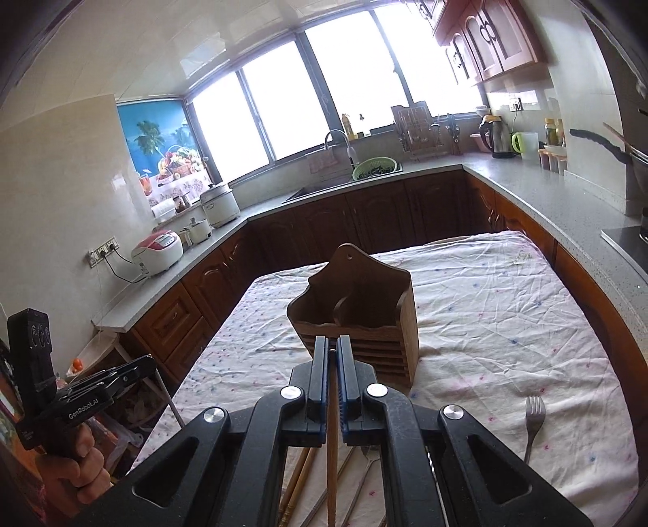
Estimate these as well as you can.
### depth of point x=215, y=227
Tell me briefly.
Roughly 174 cm from the viewpoint.

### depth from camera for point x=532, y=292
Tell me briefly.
34 cm from the camera.

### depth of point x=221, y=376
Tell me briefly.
Maybe 44 cm.

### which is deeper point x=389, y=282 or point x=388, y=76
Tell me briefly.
Farther: point x=388, y=76

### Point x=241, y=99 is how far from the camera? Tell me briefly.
181 cm, roughly.

